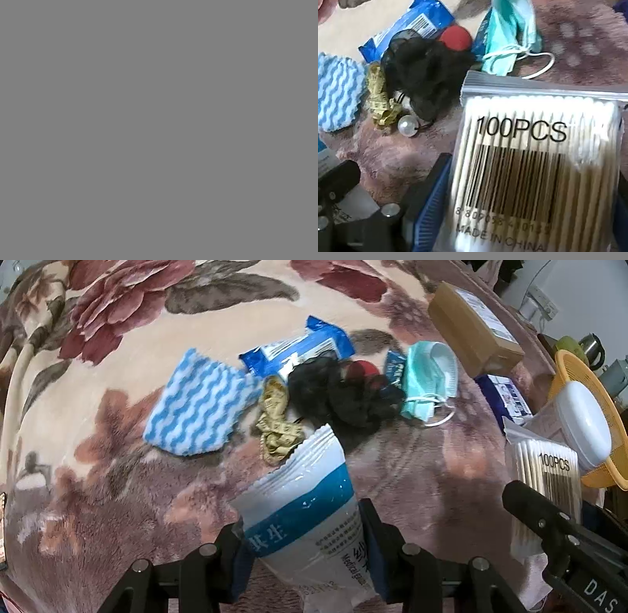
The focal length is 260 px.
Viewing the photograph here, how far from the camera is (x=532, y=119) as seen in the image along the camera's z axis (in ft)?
0.324

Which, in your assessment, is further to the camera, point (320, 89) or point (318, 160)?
point (320, 89)

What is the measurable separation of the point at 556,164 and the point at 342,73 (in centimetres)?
29.7

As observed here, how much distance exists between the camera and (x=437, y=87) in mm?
247

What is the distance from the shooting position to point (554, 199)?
8.8 centimetres

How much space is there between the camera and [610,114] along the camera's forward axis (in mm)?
89

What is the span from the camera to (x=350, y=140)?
31.1 cm

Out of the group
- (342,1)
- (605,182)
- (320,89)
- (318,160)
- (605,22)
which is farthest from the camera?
(342,1)

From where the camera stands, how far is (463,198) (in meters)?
0.101

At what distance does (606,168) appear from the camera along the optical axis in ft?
0.279

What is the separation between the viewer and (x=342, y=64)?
294 mm

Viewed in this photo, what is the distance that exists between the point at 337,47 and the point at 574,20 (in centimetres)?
40.5

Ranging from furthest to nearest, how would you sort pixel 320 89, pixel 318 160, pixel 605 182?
pixel 320 89
pixel 318 160
pixel 605 182

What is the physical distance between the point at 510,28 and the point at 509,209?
0.191 m

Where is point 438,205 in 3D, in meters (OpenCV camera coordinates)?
(-0.014, 0.031, 0.097)

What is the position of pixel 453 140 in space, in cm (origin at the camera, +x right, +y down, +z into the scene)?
(-2.1, 1.5, 26.8)

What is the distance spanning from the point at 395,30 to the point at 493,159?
0.807 feet

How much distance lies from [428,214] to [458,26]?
0.242m

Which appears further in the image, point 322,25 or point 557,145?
point 322,25

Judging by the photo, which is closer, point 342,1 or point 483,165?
point 483,165

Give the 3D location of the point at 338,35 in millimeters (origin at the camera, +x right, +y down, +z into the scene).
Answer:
(-272, -164, 430)

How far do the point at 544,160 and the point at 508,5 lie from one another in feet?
0.614

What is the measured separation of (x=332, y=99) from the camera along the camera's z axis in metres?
0.297
